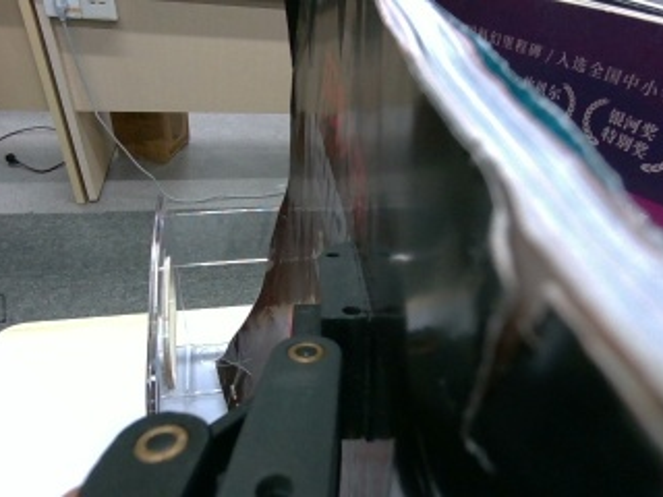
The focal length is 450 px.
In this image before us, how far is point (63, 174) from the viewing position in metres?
1.641

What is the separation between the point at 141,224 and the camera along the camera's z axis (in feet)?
4.850

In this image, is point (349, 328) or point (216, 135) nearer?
point (349, 328)

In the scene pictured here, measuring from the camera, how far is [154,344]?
171mm

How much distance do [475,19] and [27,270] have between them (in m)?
1.440

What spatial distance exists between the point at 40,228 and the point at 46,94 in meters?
0.415

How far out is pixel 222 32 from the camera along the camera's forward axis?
4.162 feet

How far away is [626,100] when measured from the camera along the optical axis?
124 millimetres

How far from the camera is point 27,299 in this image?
1183mm

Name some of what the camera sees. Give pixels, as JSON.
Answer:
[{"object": "clear rack", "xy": [162, 311]}, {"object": "book", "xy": [552, 239]}]

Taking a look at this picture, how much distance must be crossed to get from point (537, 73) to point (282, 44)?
1.322 metres

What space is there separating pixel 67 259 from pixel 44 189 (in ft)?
1.364

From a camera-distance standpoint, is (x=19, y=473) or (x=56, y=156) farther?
(x=56, y=156)

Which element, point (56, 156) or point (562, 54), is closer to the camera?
point (562, 54)

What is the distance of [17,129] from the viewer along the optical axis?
72.66 inches

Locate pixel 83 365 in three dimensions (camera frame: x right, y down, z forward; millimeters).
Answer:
(-180, 85, 323)

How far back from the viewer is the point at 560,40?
0.135m

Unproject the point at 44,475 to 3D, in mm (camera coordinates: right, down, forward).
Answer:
(-170, 134, 262)
